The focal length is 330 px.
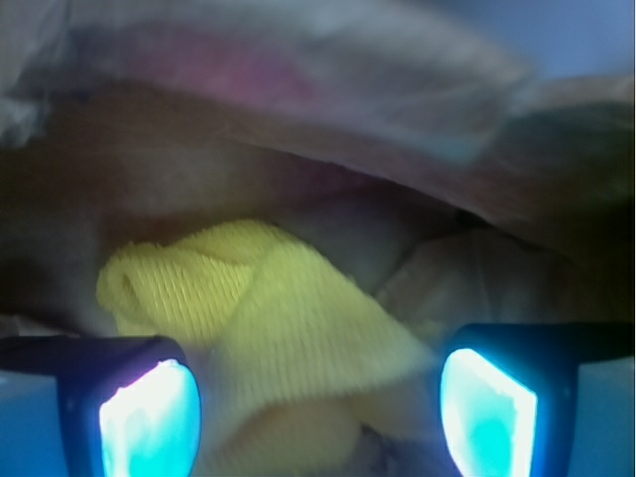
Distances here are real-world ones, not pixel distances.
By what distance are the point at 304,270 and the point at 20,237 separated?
0.10 m

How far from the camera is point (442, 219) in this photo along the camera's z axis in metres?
0.12

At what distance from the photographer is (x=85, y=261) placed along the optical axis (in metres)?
0.12

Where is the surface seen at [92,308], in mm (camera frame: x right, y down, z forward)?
(-76, 24, 116)

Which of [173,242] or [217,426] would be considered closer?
[217,426]

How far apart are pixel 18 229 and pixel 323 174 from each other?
107mm

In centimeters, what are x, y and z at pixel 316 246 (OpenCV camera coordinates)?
(0.5, 0.1, 12.1)

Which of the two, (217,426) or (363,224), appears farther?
(363,224)

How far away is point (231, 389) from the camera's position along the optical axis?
0.07 meters

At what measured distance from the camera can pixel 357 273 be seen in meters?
0.12

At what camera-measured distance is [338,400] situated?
0.08 metres

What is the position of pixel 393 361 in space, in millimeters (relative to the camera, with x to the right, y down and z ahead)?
(20, 26, 71)

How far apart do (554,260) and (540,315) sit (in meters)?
0.02

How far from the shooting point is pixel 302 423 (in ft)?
0.25

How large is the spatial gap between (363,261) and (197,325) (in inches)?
2.45

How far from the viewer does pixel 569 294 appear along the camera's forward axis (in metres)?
0.10

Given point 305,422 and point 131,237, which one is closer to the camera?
point 305,422

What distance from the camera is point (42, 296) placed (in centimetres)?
11.4

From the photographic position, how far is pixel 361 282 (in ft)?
0.40

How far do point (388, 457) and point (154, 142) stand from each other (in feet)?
0.43

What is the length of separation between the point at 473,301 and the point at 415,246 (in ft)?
0.10
